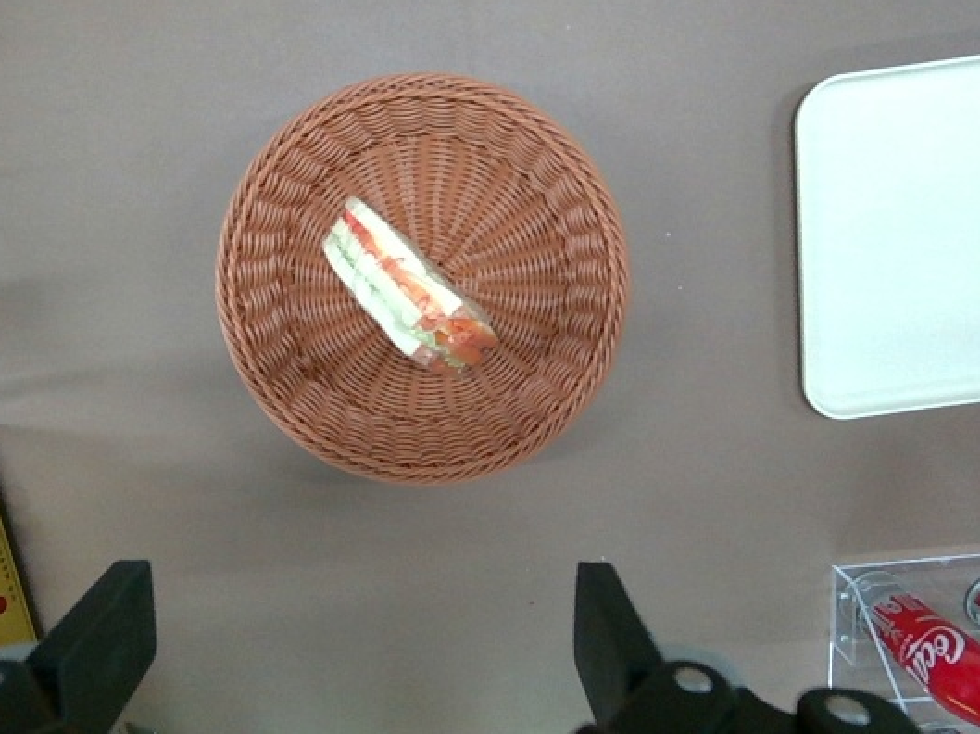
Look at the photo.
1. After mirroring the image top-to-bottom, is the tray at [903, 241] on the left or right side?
right
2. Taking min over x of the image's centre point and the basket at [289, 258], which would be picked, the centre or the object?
the object
